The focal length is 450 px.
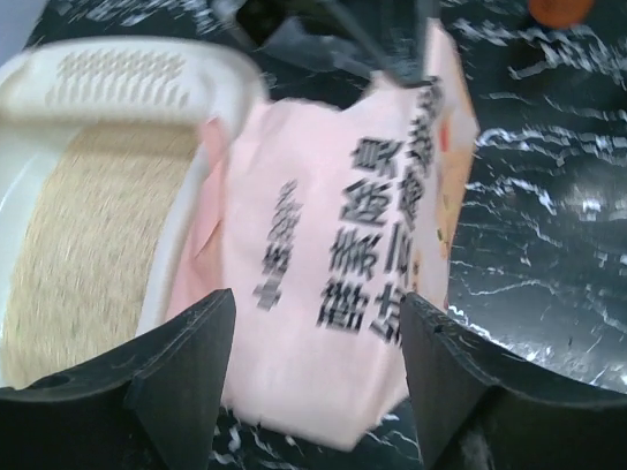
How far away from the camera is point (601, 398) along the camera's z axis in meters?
0.07

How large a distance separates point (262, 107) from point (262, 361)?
147 mm

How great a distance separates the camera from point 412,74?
250 millimetres

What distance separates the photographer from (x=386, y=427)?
36.4cm

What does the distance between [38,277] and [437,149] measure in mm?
397

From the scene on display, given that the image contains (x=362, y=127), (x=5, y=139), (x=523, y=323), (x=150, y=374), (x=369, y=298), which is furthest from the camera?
(x=5, y=139)

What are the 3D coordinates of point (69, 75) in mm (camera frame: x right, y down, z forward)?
(-222, -146, 414)

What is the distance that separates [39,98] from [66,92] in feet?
0.09

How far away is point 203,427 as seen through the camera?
112mm

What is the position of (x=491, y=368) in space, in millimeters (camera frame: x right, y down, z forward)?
(34, 25, 84)

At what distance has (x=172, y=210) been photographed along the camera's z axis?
298mm

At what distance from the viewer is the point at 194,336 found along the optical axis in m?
0.10

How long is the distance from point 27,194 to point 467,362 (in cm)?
50.7

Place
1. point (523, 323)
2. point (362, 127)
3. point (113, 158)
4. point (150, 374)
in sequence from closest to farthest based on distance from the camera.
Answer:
point (150, 374), point (362, 127), point (523, 323), point (113, 158)

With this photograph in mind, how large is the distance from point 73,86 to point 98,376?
412 mm

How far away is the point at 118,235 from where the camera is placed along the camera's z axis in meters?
0.44

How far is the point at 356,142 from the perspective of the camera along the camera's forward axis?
9.40 inches

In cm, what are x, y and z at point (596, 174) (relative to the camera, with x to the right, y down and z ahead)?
(26.1, -5.6, 40.7)

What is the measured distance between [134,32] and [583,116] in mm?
512

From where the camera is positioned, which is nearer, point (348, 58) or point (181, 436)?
point (181, 436)

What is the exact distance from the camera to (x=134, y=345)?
9.6 centimetres

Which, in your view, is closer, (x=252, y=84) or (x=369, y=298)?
(x=369, y=298)
